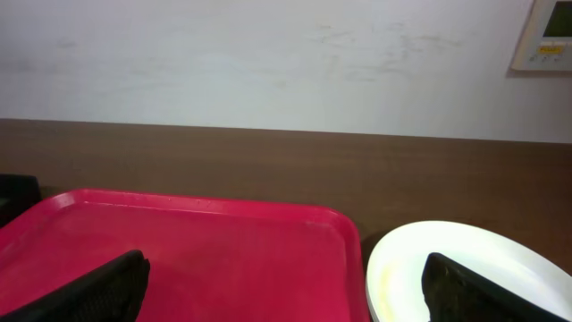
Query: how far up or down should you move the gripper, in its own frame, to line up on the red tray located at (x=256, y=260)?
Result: Move 15.7cm down.
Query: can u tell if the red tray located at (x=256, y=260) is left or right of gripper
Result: Should be left.
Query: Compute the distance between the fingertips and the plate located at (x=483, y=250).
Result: It measures 29.9cm.
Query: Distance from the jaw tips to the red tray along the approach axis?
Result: Around 16.7cm forward.
